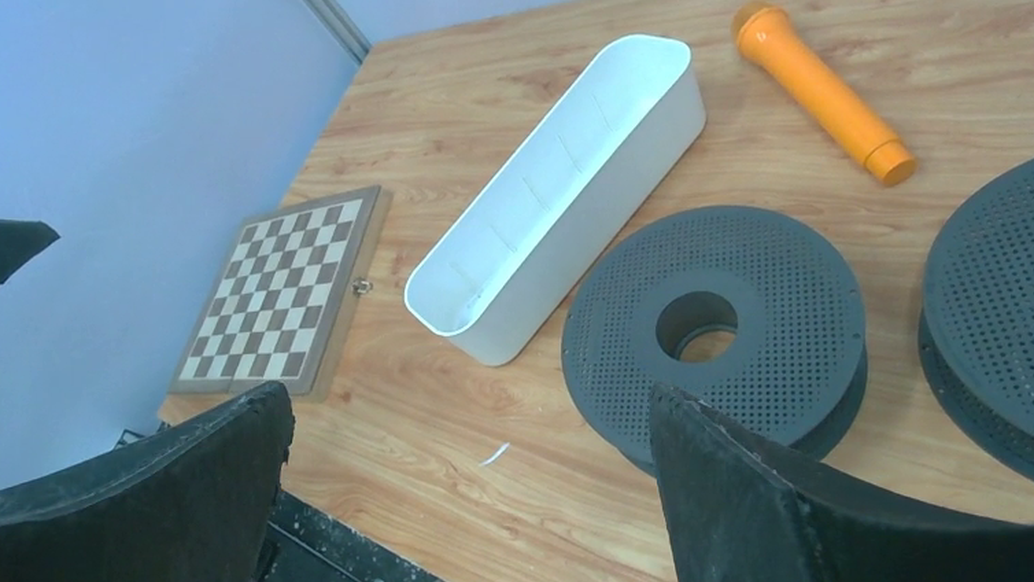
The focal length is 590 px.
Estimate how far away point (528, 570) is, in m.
0.452
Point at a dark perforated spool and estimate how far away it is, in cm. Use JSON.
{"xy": [732, 257], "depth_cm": 40.9}
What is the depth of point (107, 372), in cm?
80.7
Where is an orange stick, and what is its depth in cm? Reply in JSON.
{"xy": [768, 41], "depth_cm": 51.7}
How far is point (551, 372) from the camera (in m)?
0.523
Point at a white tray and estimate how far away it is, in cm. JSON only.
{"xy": [527, 223], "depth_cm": 60.3}
